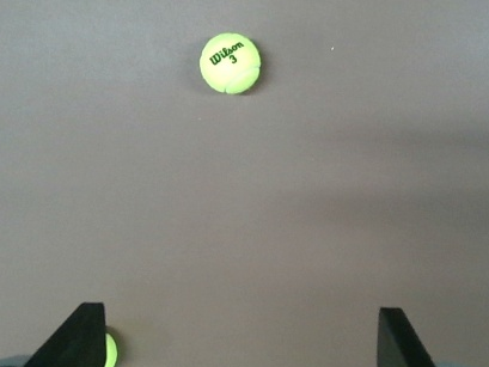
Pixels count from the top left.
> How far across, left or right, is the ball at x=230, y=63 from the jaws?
Best guess: 3.6 centimetres left.
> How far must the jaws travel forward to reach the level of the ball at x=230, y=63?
The ball at x=230, y=63 is 35.6 centimetres ahead.
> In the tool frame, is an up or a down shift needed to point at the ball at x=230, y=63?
Shift up.
